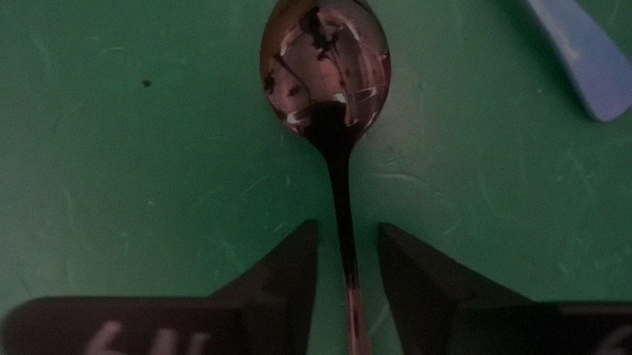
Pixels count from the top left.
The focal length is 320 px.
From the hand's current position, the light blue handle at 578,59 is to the right.
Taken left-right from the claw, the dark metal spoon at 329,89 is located 0.008 metres to the left.
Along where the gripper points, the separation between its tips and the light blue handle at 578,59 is 0.005 metres.
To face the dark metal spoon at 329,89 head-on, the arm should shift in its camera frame up.
